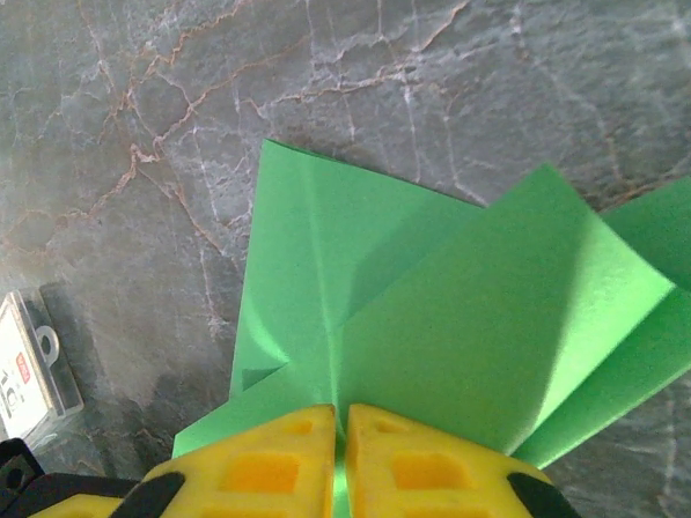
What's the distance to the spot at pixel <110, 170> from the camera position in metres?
Maybe 0.136 meters.
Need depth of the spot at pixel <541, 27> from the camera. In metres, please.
That's 0.061 meters.
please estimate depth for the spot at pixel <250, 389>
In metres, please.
I'd say 0.105 meters.
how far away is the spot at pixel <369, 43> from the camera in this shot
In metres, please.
0.077 meters, roughly.
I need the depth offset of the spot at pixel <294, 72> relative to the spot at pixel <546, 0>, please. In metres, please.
0.028 meters more distance.
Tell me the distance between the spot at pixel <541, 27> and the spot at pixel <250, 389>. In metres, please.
I get 0.090 meters.
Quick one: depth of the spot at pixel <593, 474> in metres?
0.067 meters, roughly.
